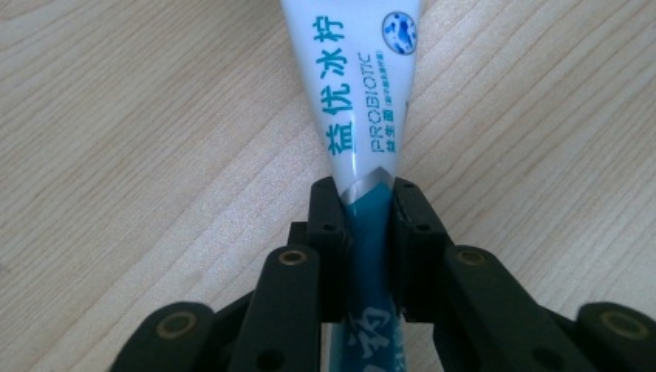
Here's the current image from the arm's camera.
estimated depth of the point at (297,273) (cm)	6.6
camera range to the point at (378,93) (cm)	8.8
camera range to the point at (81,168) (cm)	12.6
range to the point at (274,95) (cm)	12.2
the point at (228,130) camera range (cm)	12.3
